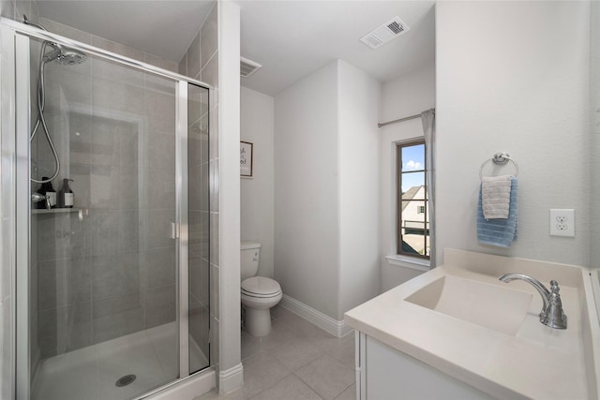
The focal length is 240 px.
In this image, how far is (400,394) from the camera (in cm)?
72

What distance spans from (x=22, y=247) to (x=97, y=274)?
62cm

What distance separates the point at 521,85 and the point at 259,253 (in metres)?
2.45

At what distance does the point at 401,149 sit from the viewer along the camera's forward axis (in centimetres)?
260

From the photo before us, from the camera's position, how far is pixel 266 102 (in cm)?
295

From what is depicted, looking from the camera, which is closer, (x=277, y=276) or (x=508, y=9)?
(x=508, y=9)

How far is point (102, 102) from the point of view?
1.52 metres

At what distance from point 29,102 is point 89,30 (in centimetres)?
120

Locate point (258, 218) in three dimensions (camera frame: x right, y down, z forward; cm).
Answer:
(-50, 22, 286)

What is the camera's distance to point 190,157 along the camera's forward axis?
5.21 feet

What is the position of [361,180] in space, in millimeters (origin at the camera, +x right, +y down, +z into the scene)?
(626, -201, 2432)

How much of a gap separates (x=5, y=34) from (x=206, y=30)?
3.49 ft

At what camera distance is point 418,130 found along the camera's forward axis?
93.3 inches

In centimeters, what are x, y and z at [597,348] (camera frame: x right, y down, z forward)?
(65, 32, 52)

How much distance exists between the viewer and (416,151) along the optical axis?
249 centimetres

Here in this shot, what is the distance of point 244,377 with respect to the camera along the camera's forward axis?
166 cm

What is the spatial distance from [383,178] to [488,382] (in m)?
2.24

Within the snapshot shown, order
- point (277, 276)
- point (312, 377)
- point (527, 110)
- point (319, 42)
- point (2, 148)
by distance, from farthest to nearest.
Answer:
1. point (277, 276)
2. point (319, 42)
3. point (312, 377)
4. point (527, 110)
5. point (2, 148)

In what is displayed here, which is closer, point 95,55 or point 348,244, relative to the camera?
point 95,55

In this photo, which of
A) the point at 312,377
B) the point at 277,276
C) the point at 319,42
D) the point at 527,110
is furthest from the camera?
the point at 277,276

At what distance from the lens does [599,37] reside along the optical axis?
89 centimetres

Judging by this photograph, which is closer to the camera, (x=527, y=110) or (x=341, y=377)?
(x=527, y=110)

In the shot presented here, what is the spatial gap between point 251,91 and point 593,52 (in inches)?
104
